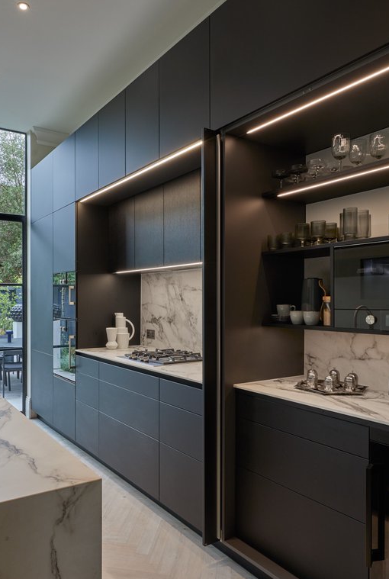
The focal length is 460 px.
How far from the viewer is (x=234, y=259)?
244 cm

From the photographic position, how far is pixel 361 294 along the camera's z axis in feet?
6.89

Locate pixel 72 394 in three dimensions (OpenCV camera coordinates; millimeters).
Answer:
(-1088, 927, 4067)

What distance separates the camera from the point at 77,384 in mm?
3946

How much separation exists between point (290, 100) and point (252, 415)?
4.89ft

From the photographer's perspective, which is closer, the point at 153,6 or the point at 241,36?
the point at 241,36

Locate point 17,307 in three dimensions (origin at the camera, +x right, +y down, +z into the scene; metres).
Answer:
(-2.02, 0.20, 5.17)

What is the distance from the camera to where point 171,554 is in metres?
2.45

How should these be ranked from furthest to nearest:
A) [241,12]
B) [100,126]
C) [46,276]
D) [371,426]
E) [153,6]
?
[46,276], [100,126], [153,6], [241,12], [371,426]

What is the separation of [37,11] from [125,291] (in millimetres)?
2289

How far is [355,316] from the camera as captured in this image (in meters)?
2.13

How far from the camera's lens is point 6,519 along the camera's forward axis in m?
0.93

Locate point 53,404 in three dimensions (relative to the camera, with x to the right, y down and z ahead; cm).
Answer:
(-138, 112, 447)

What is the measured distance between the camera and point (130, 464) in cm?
316

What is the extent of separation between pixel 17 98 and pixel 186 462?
3646 millimetres

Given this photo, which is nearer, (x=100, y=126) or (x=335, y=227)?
(x=335, y=227)

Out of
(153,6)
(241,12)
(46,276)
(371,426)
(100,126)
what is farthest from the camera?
(46,276)

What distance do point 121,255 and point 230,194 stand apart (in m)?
1.77

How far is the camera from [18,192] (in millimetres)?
5153

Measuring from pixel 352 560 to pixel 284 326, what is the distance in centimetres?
104

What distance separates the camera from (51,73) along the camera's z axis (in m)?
3.81

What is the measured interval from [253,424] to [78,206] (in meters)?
2.54

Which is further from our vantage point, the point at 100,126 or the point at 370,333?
the point at 100,126
